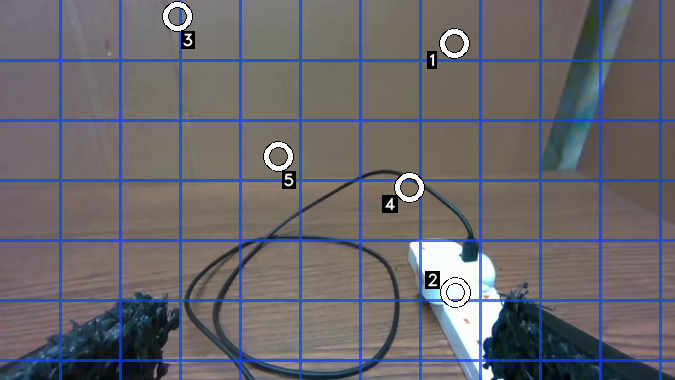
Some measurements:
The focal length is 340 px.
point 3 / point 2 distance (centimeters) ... 53.7
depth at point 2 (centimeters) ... 30.6
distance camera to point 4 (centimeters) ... 60.1
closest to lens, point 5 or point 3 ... point 3
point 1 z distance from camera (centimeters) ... 56.7
